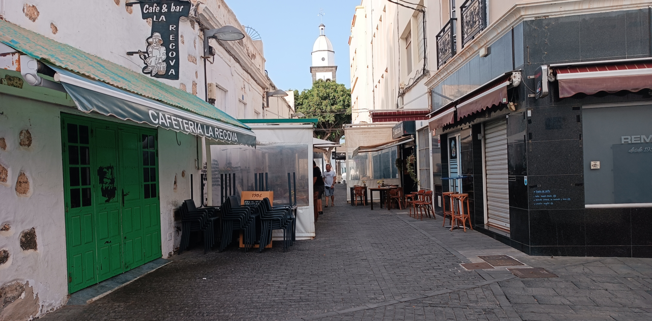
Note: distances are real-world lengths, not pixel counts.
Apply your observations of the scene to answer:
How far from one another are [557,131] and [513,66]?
1321 mm

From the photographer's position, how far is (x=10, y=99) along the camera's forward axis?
432 centimetres

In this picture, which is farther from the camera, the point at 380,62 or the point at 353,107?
the point at 353,107

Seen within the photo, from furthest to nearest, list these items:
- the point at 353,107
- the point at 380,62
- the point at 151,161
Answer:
the point at 353,107 → the point at 380,62 → the point at 151,161

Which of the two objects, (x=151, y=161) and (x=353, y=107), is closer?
(x=151, y=161)

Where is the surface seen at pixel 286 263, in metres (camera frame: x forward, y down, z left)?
(7.12, 1.74, 0.67)

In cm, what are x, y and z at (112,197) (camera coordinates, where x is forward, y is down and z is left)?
(607, 54, 306)

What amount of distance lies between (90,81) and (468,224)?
8664 mm

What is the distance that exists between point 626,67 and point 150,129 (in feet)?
25.2

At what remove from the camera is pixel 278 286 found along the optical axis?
19.0ft

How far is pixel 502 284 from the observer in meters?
5.46

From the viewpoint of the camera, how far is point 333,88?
140 ft

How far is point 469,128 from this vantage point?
9.76m

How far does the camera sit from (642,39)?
6.69 metres

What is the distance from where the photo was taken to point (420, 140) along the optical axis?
49.4 ft

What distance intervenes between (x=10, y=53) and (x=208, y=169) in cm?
540

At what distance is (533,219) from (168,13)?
21.9 feet

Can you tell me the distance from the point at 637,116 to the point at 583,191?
1464 millimetres

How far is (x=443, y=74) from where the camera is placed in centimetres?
1153

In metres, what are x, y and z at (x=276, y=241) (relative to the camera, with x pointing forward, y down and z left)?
(9.14, 1.75, 1.07)

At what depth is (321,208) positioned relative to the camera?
14914 mm

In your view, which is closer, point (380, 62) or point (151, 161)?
point (151, 161)

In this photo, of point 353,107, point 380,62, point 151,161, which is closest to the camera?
point 151,161
